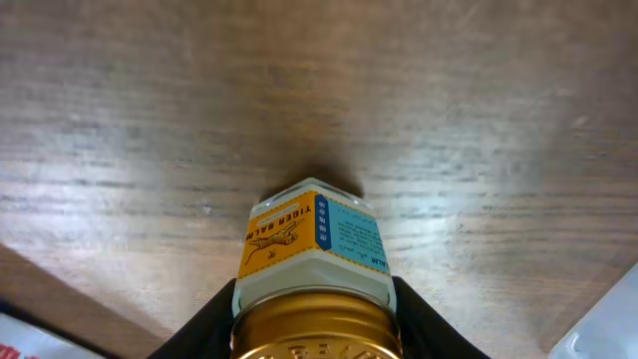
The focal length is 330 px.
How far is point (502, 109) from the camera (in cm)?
9.3
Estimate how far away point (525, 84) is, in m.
0.089
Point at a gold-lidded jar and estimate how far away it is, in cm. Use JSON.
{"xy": [313, 322], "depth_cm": 6.1}
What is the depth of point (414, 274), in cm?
13.0
